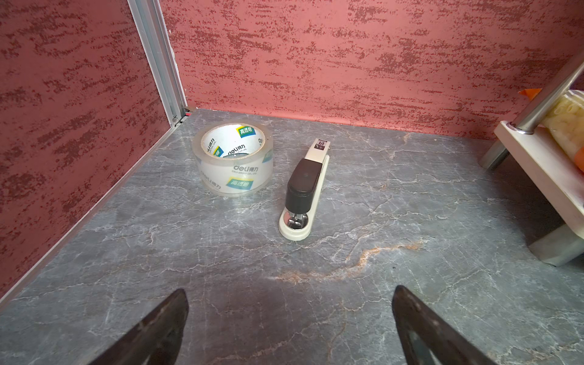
1. Is the separation between the shelf @ (531, 161) and the camera under 20 inches? True or false?
True.
2. ok so the spot at (115, 24) and the spot at (471, 292), which one is further away from the camera in this shot
The spot at (115, 24).
3. From the spot at (509, 303), how far is the shelf @ (531, 161)? [inches] No need to be exact.
6 inches.
4. please estimate depth for the spot at (509, 303)
[inches] No need to be exact.
8 inches.
5. distance from the spot at (101, 131) to the spot at (471, 292)? [inches] No need to be exact.
19 inches.
